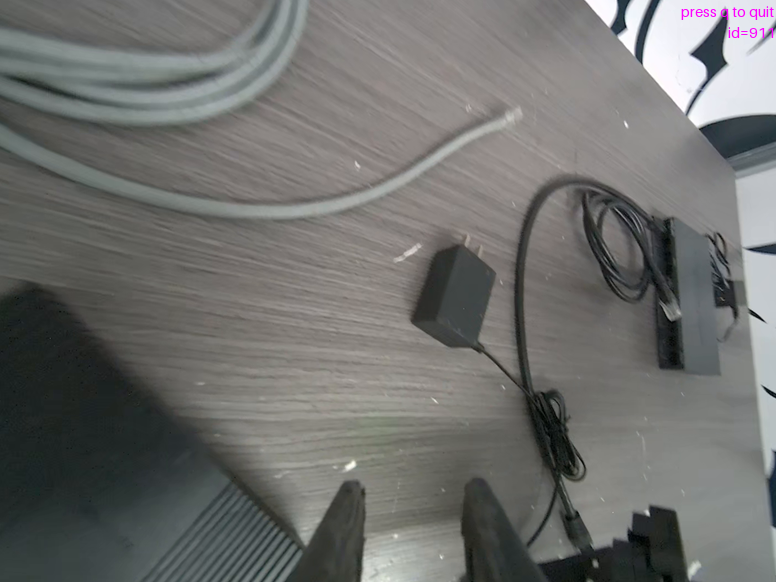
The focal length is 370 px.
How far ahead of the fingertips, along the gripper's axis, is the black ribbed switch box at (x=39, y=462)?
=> 1.7 cm.
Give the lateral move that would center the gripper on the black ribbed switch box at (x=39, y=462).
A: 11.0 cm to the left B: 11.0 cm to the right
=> A: 11.0 cm to the left
